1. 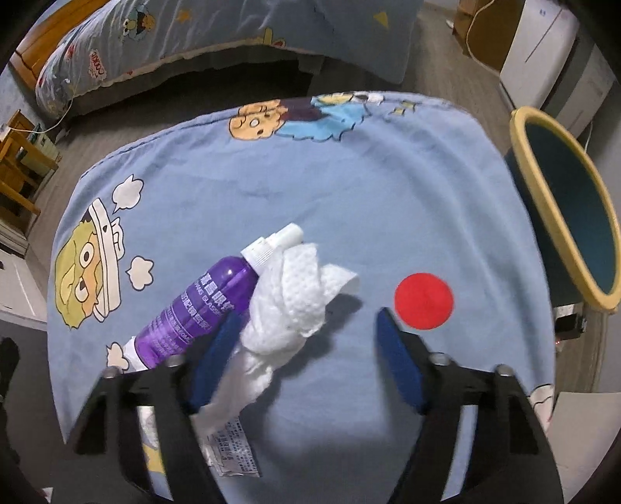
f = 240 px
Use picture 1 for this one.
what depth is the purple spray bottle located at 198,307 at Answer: 115 millimetres
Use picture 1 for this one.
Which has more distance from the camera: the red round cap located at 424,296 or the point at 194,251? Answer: the point at 194,251
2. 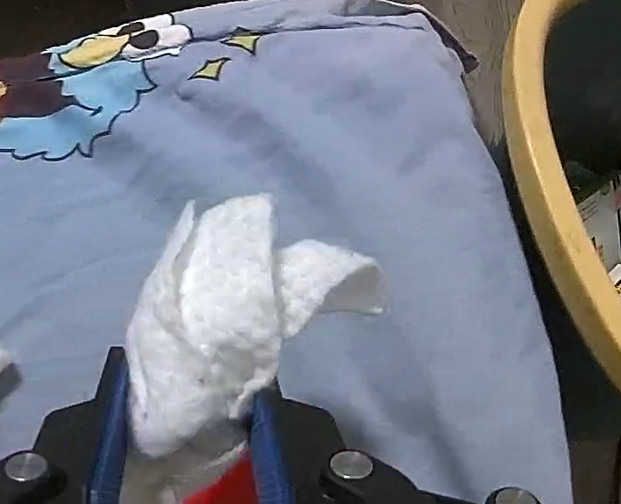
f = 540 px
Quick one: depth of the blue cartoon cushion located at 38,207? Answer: 199 millimetres
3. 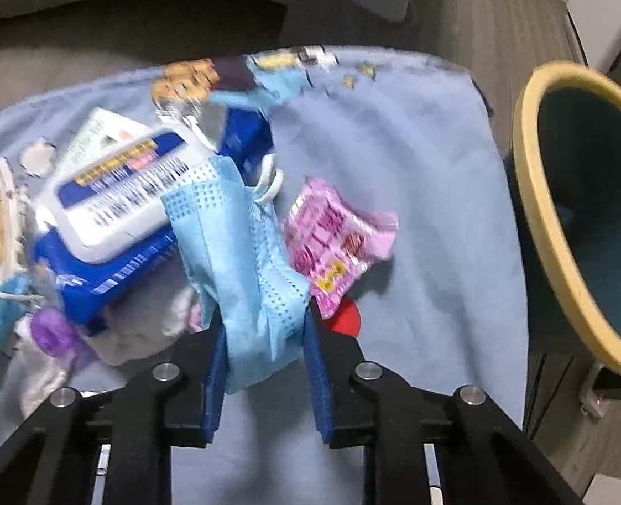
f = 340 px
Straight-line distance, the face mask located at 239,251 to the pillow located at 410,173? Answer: 131 millimetres
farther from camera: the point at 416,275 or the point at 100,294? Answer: the point at 416,275
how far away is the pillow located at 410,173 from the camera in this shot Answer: 197 millimetres
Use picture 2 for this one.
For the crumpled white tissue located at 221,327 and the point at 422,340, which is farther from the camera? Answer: the point at 422,340
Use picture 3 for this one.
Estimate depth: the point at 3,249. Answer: 196 millimetres
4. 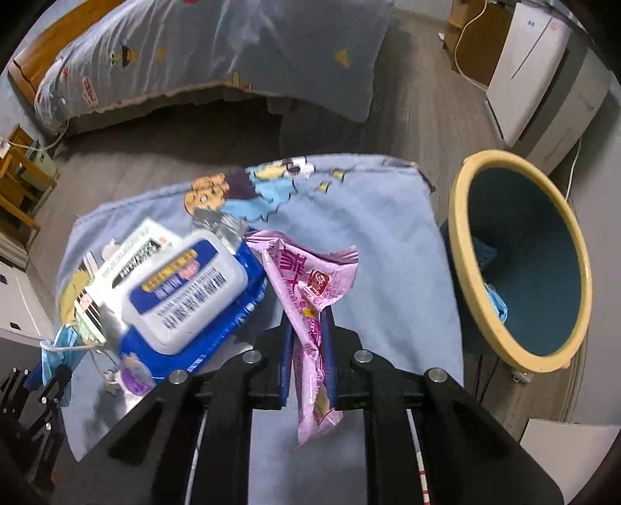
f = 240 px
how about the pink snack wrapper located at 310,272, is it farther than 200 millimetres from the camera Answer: no
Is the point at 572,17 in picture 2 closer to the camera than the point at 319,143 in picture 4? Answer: yes
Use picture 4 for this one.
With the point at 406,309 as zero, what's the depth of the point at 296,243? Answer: -58 millimetres
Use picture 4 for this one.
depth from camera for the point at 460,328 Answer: 169 millimetres
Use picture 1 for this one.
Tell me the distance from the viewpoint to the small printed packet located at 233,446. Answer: 107 millimetres
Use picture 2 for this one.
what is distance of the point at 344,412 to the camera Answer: 174 millimetres
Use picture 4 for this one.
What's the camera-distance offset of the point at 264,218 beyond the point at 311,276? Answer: 106 millimetres
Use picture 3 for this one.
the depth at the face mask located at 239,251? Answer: 109 millimetres
